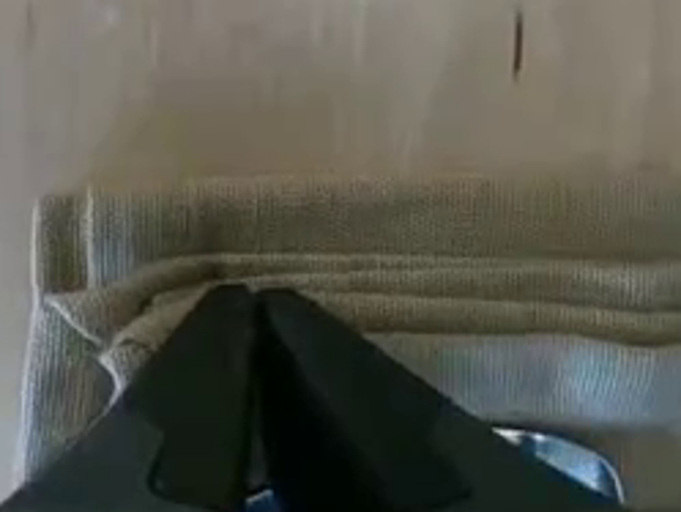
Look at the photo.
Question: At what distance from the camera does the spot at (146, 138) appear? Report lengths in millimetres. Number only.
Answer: 103

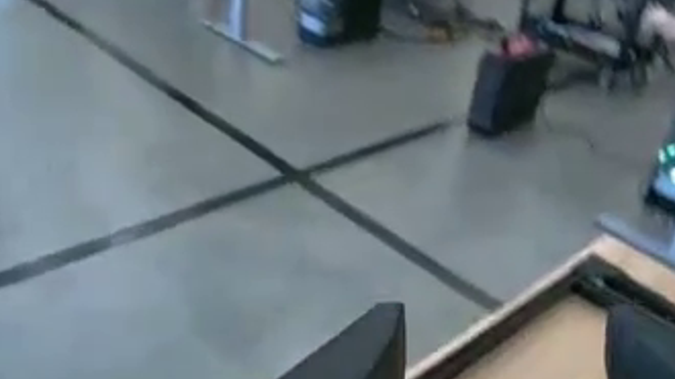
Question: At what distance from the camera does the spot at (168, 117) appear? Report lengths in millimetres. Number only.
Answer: 3019

